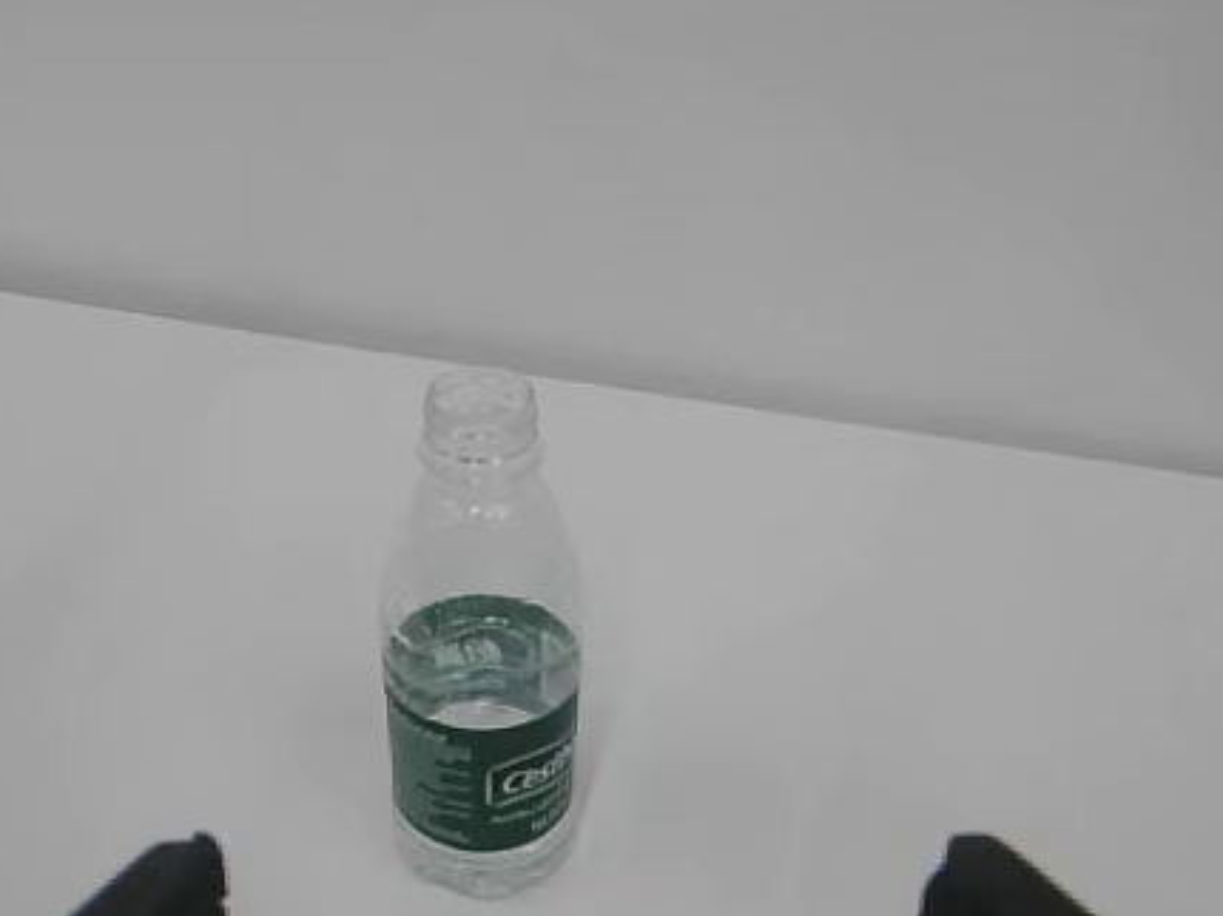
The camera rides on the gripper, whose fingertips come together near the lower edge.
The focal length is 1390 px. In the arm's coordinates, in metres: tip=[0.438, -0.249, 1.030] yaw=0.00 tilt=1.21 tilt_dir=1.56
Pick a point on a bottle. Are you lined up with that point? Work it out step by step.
Bottle: pixel (487, 652)
Where the gripper would land if lowered straight down: below the picture
Offset right in the picture ≈ -0.010 m
Offset up in the picture ≈ 0.195 m
Picture right, in the arm's axes = (cos(yaw), sin(yaw)) = (cos(0.00), sin(0.00)) = (1.000, 0.000)
Picture up, in the arm's axes = (-sin(yaw), cos(yaw)) = (0.000, 1.000)
Move = offset right × picture right + offset up × picture up = -0.010 × (1.000, 0.000) + 0.195 × (0.000, 1.000) = (-0.010, 0.195) m
New position = tip + move = (0.438, -0.249) + (-0.010, 0.195) = (0.428, -0.054) m
Length of the move = √((-0.010)² + 0.195²) = 0.195 m
Lined up (within 0.02 m)? 0.195 ≥ 0.02, so no
